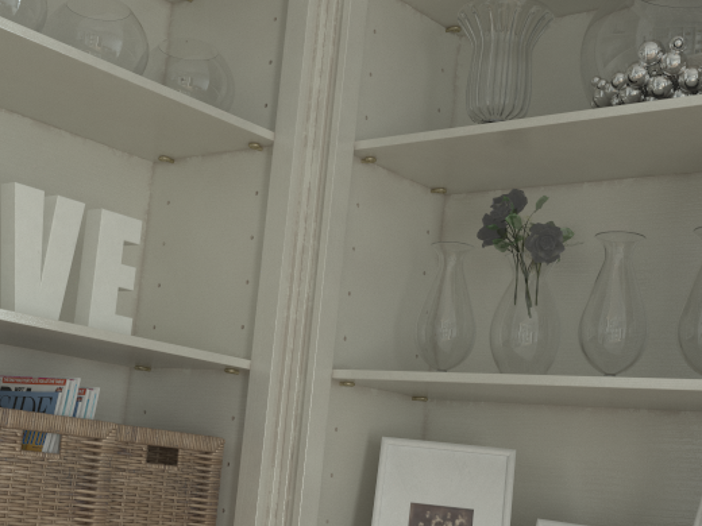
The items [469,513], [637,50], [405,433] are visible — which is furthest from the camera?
[405,433]

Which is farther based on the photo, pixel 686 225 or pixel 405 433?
pixel 405 433

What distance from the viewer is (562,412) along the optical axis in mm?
2175

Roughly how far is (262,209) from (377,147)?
23cm

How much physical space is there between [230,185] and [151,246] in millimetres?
220

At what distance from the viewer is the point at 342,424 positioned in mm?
2133

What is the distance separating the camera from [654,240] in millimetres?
2141

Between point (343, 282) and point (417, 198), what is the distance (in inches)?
11.3

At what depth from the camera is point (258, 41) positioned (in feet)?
7.35

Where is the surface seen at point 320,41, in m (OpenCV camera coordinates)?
(-0.06, -0.39, 2.17)

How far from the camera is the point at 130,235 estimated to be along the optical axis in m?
1.97

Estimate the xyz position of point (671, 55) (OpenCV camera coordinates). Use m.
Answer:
(0.47, -0.30, 1.85)

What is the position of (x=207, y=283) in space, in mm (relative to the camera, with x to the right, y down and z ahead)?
(-265, 38, 2197)

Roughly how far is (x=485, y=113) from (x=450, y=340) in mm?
399

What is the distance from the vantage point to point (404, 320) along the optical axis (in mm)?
2298

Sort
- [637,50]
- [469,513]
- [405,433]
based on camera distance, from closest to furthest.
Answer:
[637,50] < [469,513] < [405,433]

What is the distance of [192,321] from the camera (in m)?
2.20

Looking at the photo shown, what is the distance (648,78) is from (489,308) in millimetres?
597

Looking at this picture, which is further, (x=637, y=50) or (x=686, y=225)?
(x=686, y=225)

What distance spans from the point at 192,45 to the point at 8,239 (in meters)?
0.52

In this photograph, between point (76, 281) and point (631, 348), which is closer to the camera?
point (631, 348)

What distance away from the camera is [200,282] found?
2.21 metres

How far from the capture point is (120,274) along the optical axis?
1.95 m
